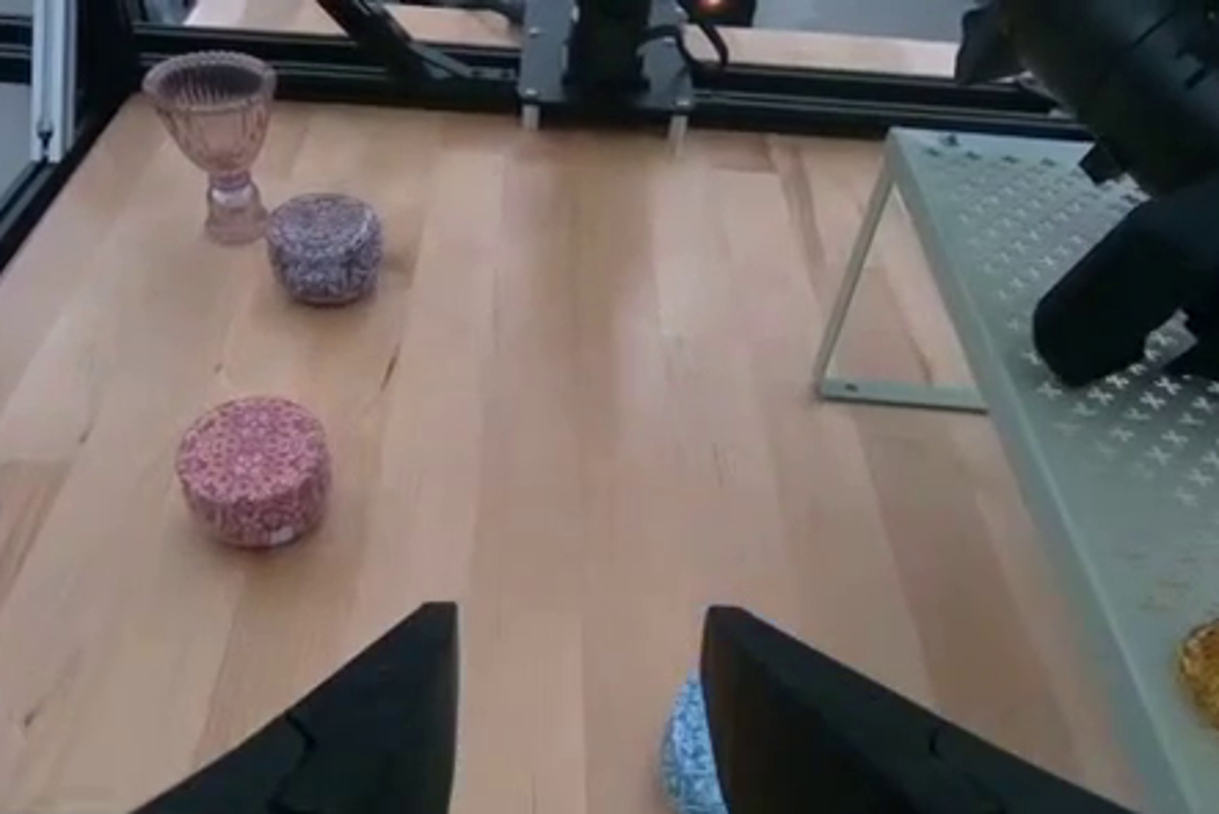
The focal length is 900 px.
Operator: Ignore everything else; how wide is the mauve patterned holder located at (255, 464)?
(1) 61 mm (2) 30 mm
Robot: (1) 61 mm
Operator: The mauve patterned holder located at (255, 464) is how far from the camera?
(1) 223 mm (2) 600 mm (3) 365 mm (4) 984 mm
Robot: (3) 365 mm
